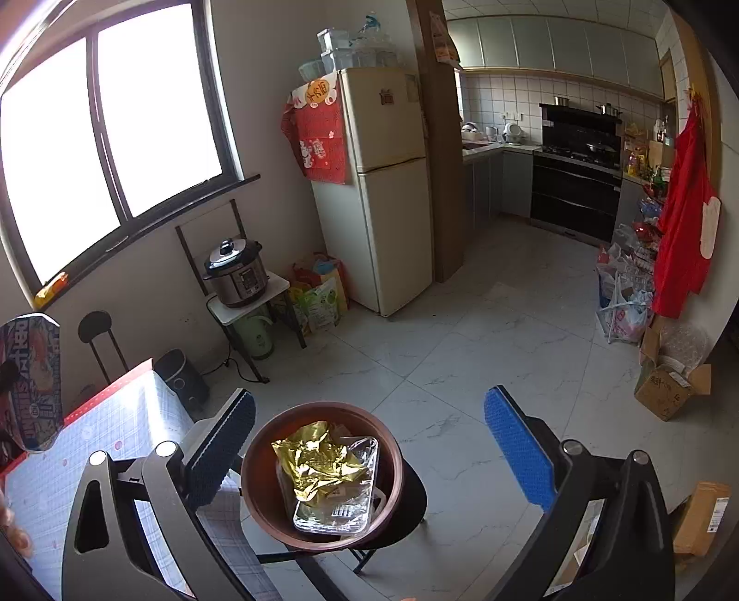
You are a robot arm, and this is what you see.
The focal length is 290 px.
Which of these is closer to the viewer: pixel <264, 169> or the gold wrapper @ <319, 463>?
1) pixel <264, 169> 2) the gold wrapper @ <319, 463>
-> 2
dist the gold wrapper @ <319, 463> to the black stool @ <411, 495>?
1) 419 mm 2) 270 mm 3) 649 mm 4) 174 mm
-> 2
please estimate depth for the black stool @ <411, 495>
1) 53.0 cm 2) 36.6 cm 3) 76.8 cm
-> 1
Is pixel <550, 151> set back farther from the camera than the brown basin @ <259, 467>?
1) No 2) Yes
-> 2
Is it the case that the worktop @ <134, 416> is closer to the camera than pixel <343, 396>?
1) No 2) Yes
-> 2
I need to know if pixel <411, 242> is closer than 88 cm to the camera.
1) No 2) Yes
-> 1
